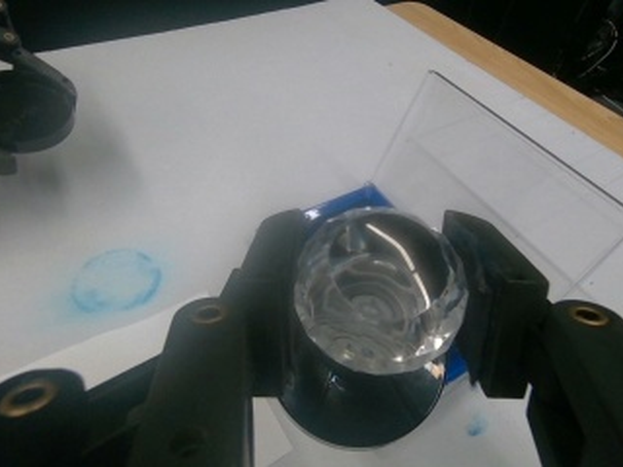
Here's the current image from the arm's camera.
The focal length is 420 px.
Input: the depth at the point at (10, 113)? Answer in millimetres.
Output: 254 mm
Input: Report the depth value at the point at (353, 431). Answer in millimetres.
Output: 94 mm
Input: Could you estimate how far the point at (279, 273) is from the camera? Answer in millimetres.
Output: 81 mm
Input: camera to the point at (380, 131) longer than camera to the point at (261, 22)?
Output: nope
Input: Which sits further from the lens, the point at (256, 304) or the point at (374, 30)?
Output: the point at (374, 30)
